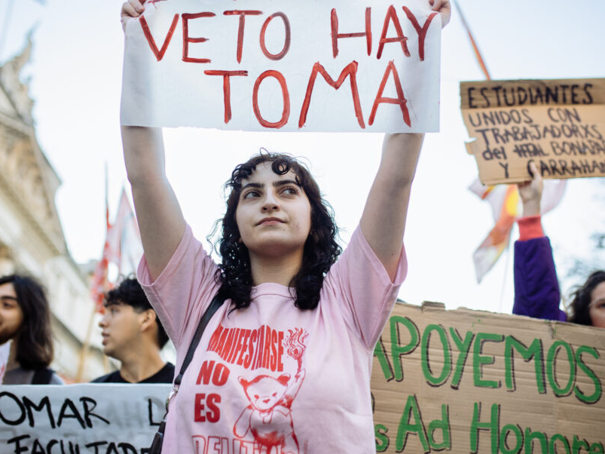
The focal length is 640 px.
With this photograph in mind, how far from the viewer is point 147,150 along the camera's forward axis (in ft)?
6.63

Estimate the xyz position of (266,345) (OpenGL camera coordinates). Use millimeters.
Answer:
(-105, -344, -1880)

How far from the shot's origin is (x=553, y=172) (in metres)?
3.95

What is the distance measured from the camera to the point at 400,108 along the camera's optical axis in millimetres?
2055

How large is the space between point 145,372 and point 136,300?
1.58ft

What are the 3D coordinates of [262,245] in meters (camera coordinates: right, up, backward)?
(-0.13, -0.06, -2.09)

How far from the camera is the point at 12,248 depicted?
27555mm

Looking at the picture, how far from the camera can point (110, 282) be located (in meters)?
7.36

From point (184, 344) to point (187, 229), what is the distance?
360mm

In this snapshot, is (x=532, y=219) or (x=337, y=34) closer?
(x=337, y=34)

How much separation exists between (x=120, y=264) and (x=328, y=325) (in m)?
5.68

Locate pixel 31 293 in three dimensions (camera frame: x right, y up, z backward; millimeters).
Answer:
(-1681, -413, -3993)

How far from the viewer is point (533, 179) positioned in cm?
382

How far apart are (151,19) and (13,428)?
2.00 m

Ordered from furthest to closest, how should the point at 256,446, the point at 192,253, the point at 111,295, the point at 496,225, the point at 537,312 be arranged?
the point at 496,225 > the point at 111,295 > the point at 537,312 > the point at 192,253 > the point at 256,446

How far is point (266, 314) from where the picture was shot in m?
1.97

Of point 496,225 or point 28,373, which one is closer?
point 28,373

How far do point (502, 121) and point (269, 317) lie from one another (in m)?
2.72

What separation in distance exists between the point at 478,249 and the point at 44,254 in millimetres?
31558

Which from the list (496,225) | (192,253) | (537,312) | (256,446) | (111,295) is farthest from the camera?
(496,225)

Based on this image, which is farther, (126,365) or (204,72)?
(126,365)

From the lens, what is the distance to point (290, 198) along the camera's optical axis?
2.21 meters

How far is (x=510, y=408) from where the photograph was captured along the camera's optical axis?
2.85 metres
